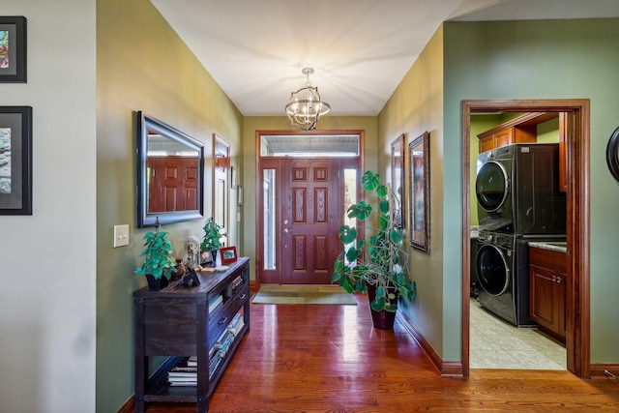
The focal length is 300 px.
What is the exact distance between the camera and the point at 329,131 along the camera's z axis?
15.8 feet

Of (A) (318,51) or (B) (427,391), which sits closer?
(B) (427,391)

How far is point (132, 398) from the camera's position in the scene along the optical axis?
192 centimetres

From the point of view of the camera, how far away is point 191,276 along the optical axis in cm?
203

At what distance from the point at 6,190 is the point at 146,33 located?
1.29m

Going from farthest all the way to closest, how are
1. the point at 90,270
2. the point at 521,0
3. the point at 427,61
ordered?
the point at 427,61 → the point at 521,0 → the point at 90,270

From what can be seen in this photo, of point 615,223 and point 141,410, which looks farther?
point 615,223

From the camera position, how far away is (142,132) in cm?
196

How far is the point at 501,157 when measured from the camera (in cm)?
341

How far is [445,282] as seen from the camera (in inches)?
92.4

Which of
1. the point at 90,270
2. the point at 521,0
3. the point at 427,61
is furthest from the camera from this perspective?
the point at 427,61

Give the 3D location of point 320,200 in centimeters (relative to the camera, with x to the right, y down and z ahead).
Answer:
(18, -10, 495)

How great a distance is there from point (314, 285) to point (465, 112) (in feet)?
11.4

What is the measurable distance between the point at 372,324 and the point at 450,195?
69.6 inches

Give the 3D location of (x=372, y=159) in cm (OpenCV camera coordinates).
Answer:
(103, -77, 486)

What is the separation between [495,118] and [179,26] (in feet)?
14.7

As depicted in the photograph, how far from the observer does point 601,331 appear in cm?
231

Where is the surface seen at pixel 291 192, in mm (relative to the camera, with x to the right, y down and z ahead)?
(-295, -224, 4953)

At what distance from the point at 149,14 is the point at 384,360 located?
10.6 ft

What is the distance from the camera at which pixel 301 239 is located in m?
4.96

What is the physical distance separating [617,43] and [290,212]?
4004 millimetres

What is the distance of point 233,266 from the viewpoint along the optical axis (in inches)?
103

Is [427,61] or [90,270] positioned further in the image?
[427,61]
